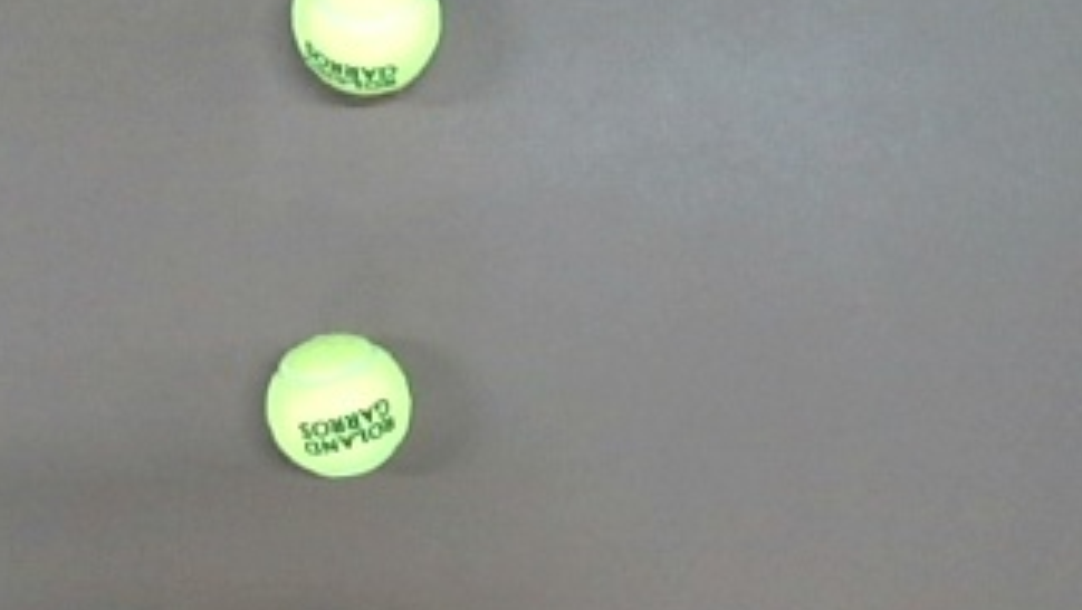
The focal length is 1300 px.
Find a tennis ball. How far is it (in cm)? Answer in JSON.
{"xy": [363, 5], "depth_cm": 56.5}
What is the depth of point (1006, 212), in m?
0.632
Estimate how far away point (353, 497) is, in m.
0.658
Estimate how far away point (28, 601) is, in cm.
66.6
